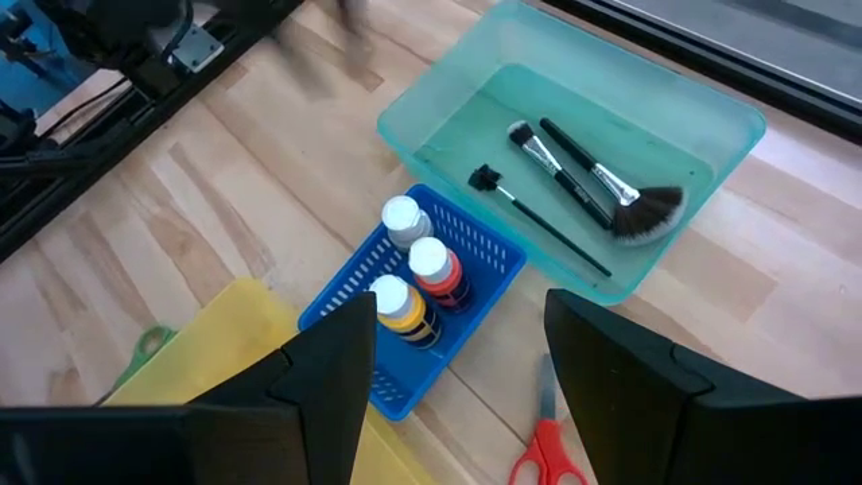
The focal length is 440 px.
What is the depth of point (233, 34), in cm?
56.5
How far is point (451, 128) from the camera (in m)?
0.45
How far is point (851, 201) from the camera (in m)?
0.34
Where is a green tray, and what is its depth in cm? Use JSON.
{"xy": [701, 115], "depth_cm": 34.8}
